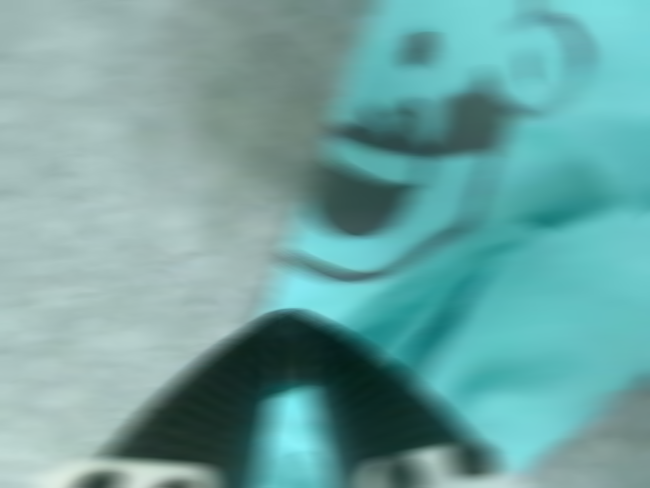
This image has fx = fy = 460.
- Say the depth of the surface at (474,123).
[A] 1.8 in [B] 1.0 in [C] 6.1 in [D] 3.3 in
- [C]
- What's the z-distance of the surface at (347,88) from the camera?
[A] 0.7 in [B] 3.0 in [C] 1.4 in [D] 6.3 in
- [D]
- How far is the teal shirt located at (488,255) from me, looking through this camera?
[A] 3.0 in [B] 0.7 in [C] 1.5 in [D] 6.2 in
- [D]
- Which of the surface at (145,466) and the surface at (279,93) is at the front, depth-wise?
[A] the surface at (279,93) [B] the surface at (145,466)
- [B]
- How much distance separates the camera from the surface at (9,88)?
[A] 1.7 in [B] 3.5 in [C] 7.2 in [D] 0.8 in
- [C]
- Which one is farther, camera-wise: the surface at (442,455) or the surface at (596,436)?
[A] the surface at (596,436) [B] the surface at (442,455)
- [A]
